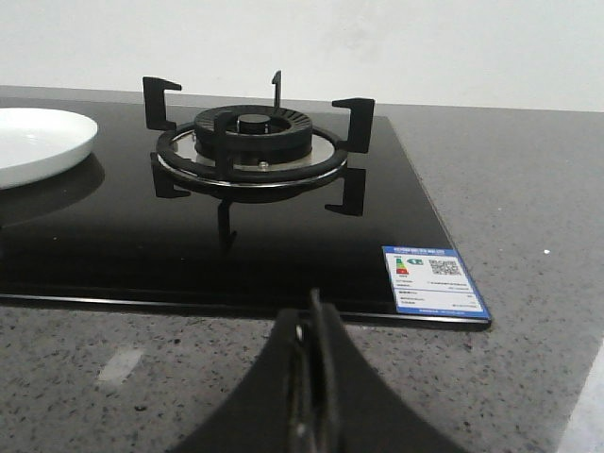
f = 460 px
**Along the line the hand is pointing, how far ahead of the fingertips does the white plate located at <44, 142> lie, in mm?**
332 mm

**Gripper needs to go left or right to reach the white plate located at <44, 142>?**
left

